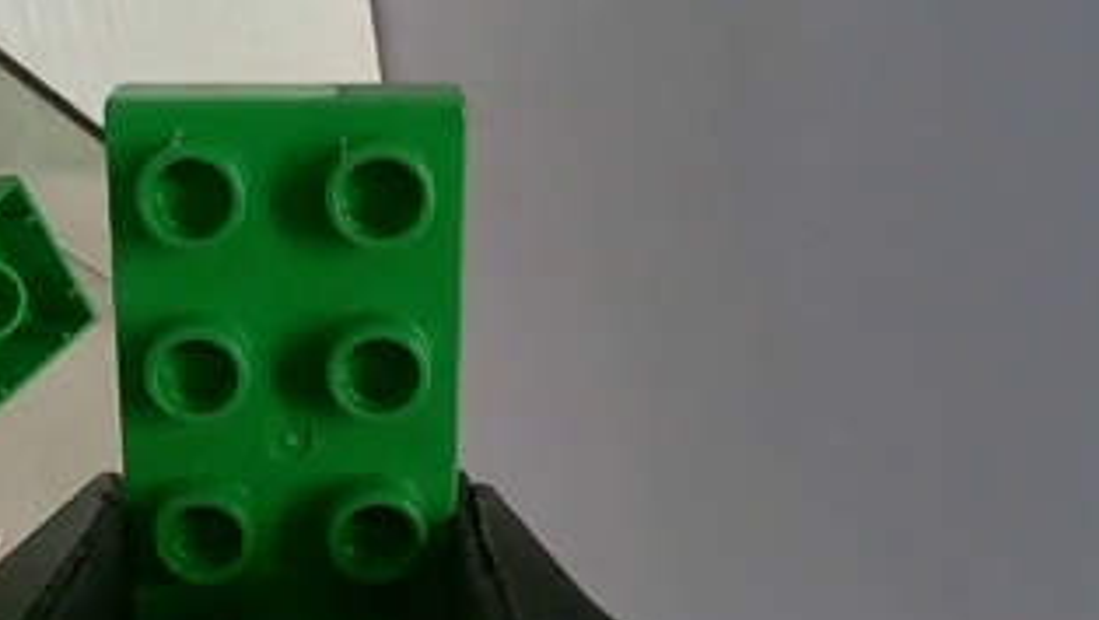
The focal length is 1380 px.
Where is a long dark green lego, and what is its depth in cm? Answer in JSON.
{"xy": [288, 387], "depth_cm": 12.8}
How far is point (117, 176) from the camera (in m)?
0.12
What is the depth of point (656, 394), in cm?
32.2
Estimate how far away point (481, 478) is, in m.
0.37
